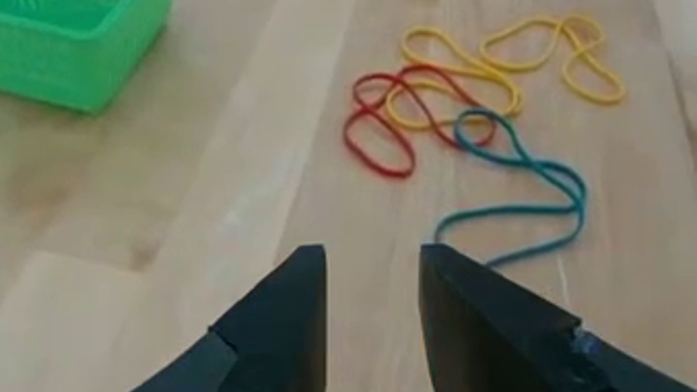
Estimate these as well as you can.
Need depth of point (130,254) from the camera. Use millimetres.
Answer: 265 mm
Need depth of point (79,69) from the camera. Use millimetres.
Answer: 283 mm
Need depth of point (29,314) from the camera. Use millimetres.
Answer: 242 mm
